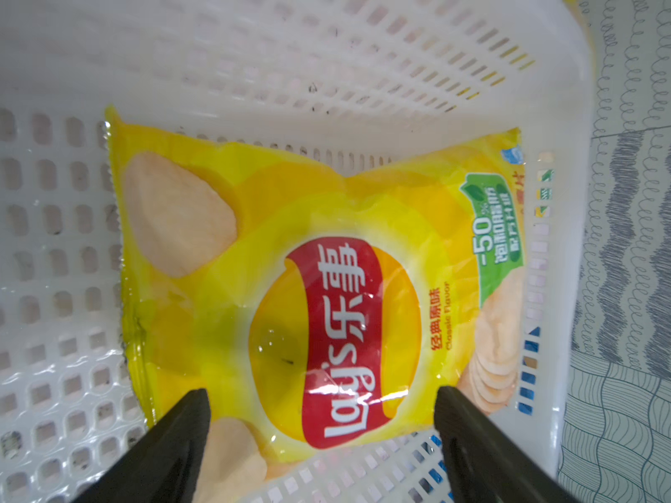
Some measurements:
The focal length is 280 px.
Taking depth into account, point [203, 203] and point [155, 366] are 5.7 centimetres apart.
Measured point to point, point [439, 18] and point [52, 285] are 17.6 centimetres apart.
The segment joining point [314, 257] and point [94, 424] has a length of 11.7 centimetres.
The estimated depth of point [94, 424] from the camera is 11.7 centimetres.
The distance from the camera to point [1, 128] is 9.1 centimetres.
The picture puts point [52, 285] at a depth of 10.4 centimetres.
